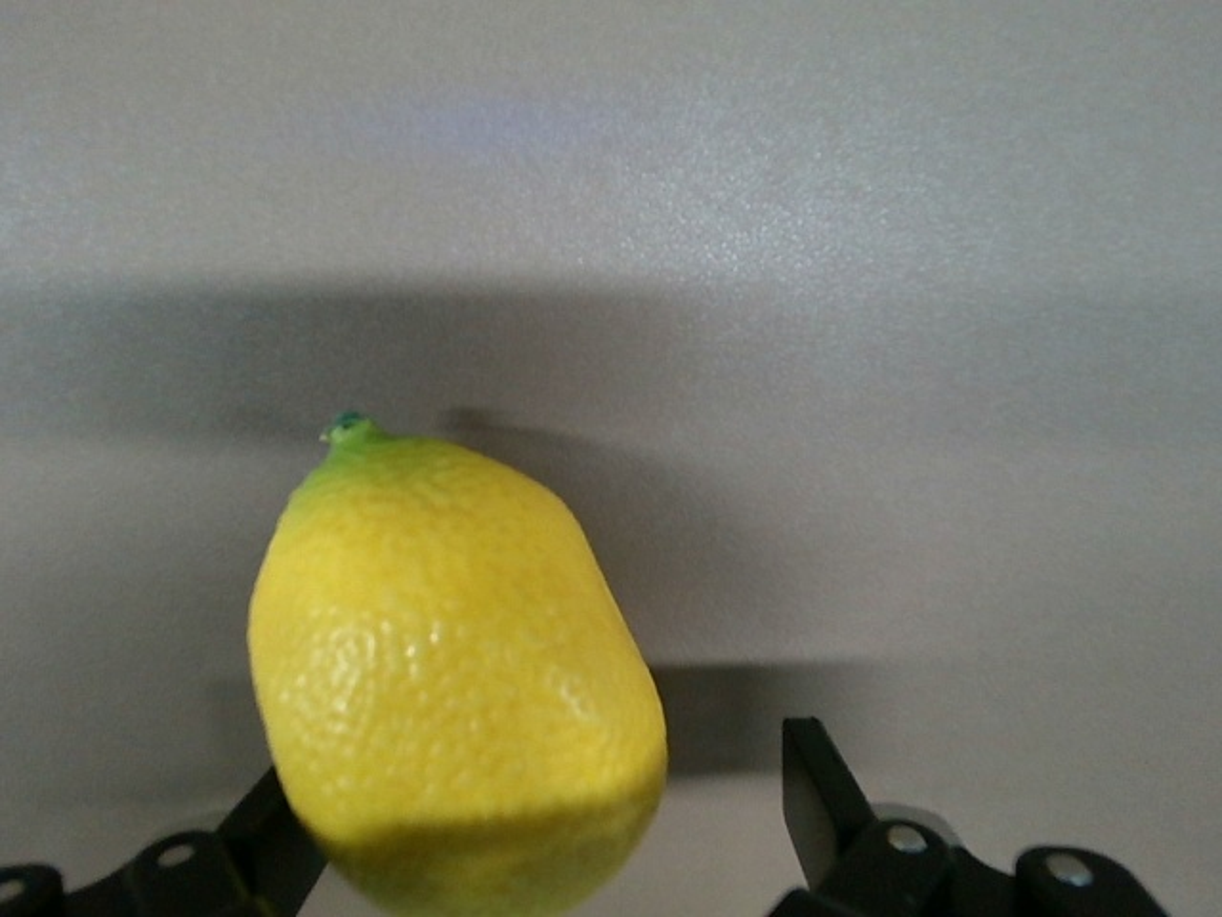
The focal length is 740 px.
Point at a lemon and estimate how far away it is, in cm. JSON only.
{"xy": [455, 692], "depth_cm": 10.2}
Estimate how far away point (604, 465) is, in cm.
15.7
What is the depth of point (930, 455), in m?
0.159
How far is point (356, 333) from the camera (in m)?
0.150
